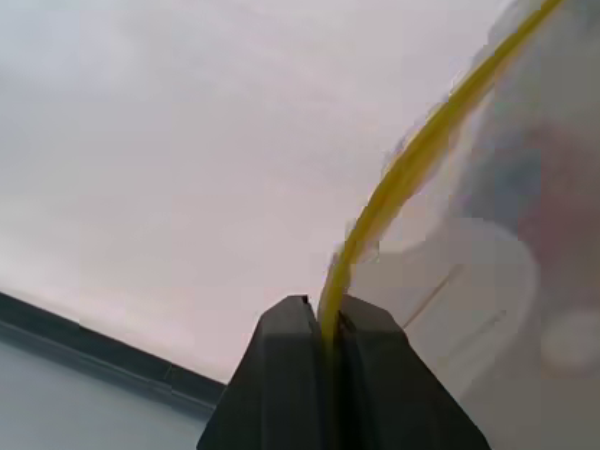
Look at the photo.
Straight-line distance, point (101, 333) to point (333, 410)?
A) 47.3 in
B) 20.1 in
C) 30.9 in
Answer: C
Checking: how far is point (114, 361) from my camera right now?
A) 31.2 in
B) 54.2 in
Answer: A
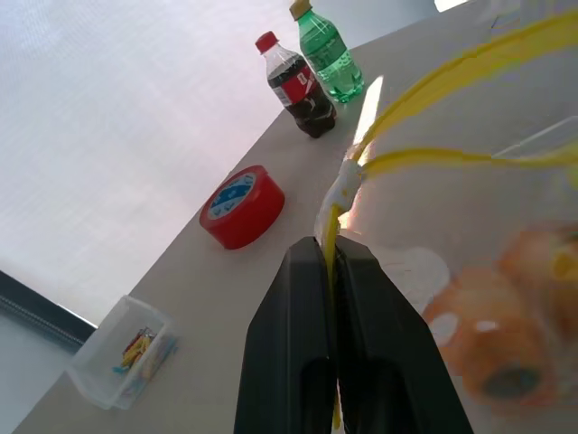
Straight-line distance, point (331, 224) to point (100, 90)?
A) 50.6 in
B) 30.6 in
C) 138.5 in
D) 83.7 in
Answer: B
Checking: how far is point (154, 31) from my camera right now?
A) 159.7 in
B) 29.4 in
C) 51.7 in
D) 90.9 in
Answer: B
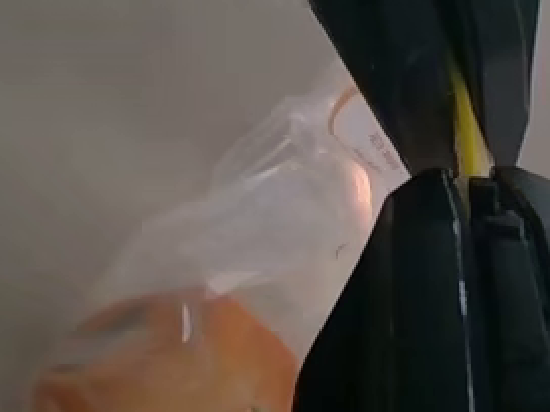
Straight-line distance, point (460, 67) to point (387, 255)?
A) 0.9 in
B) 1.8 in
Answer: B
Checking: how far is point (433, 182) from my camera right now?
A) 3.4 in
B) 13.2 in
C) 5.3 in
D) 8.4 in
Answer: A
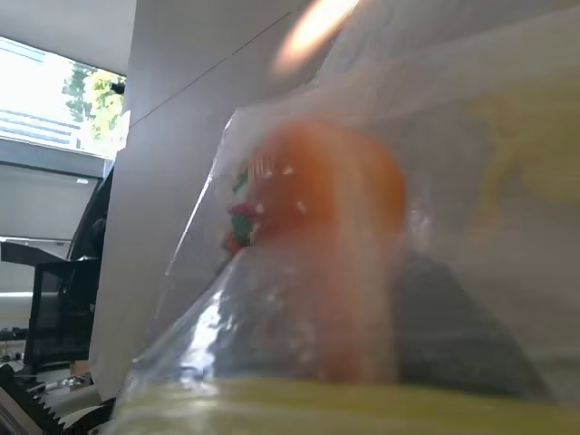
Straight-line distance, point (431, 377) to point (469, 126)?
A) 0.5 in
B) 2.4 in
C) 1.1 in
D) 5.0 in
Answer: D
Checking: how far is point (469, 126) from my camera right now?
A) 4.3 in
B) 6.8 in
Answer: B
